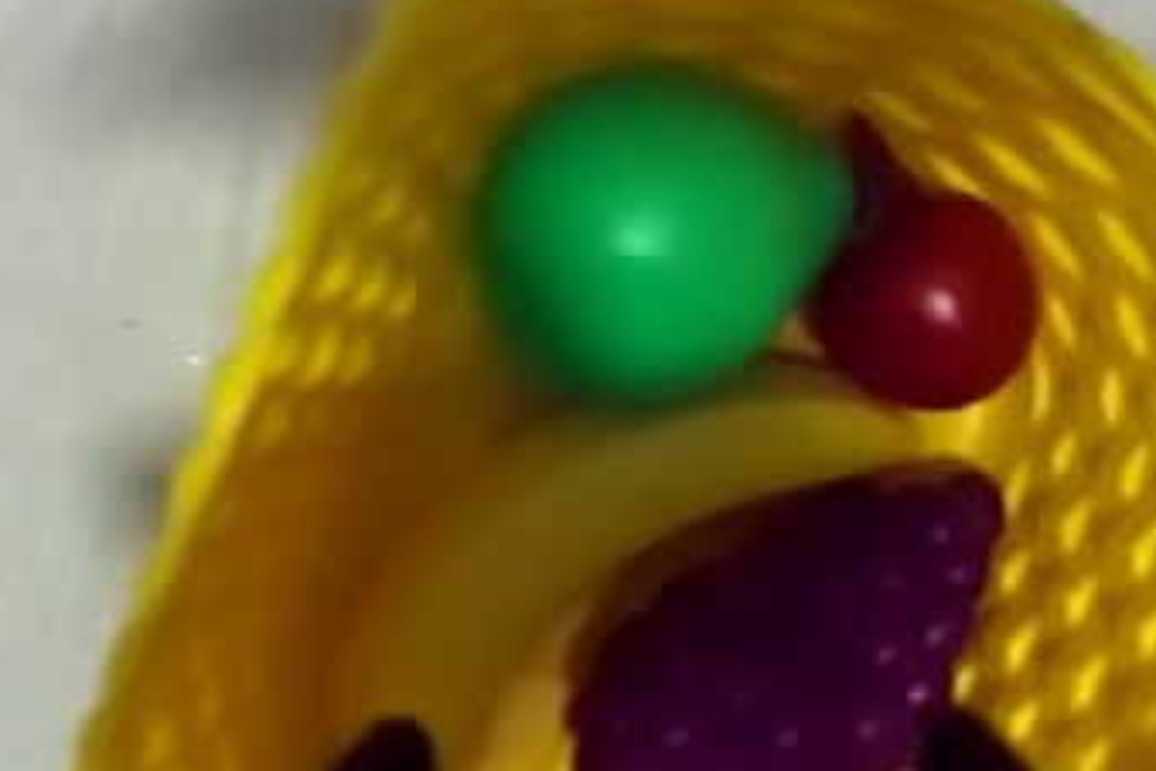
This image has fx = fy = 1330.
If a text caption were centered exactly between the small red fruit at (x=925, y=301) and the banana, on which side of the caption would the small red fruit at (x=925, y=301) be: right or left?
Right.
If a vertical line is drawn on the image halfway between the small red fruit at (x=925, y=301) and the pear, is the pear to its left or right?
Left.
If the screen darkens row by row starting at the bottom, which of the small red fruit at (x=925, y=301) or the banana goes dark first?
The banana.
